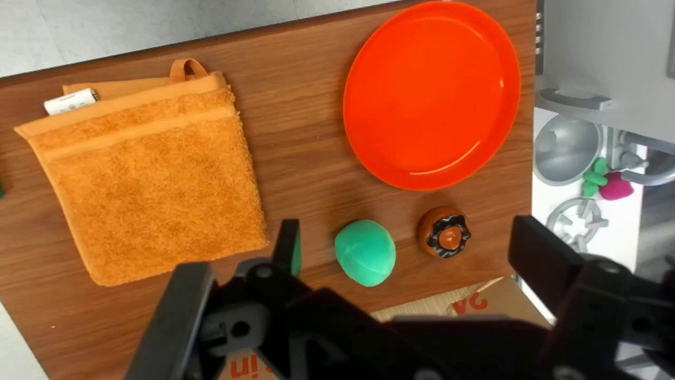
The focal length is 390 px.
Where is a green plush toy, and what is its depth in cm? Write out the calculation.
Position in the image: (365, 254)
Edge pixels: (349, 224), (383, 281)
Span in the image = sqrt((383 - 349)^2 + (281 - 224)^2) = 66 px
True span ≈ 6.9 cm
Distance from the camera = focal length * true span / span in the image = 390 * 6.9 / 66 = 40.8 cm
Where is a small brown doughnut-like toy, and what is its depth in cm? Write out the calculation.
Position in the image: (443, 232)
Edge pixels: (417, 240), (467, 224)
Span in the image = sqrt((467 - 417)^2 + (240 - 224)^2) = 52 px
True span ≈ 6.0 cm
Distance from the camera = focal length * true span / span in the image = 390 * 6.0 / 52 = 45.0 cm
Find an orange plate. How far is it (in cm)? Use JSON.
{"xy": [430, 95], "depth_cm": 40.0}
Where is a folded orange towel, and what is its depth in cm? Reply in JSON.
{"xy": [158, 185], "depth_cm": 35.7}
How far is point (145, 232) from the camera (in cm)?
36.8
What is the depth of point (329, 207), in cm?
42.8
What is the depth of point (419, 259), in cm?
48.1
